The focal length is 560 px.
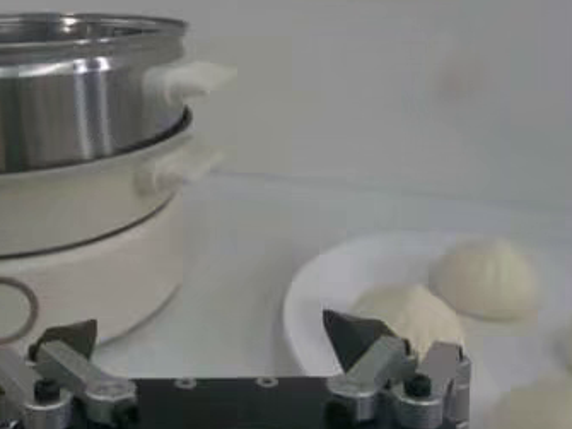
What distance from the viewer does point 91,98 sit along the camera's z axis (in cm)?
33.4

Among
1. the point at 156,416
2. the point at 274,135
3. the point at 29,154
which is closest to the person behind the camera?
the point at 156,416

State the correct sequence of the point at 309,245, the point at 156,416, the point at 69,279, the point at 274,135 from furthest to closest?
the point at 274,135 → the point at 309,245 → the point at 69,279 → the point at 156,416

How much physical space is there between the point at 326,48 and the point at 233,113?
0.468ft

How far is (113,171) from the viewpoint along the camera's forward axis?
0.358m

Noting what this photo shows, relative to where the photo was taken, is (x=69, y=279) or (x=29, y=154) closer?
(x=29, y=154)

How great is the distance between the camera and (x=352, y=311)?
1.421 feet

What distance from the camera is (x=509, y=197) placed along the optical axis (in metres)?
0.726

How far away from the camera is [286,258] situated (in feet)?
1.833

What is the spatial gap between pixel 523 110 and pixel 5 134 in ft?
1.889

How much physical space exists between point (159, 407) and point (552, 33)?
642 millimetres

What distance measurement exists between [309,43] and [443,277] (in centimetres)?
33.3

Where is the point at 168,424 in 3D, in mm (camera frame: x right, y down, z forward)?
(-31, 55, 145)

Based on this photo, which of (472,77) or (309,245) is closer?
(309,245)

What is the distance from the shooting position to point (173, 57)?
39.2 cm

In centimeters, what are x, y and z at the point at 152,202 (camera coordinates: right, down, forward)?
(-9.9, -0.9, 40.6)

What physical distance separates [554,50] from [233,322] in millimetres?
469

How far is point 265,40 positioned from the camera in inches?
27.54

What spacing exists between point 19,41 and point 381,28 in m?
0.406

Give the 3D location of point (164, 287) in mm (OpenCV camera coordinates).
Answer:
(-99, 60, 450)

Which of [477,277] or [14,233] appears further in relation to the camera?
[477,277]

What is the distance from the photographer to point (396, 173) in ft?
2.406

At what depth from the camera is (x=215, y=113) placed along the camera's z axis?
0.738 metres
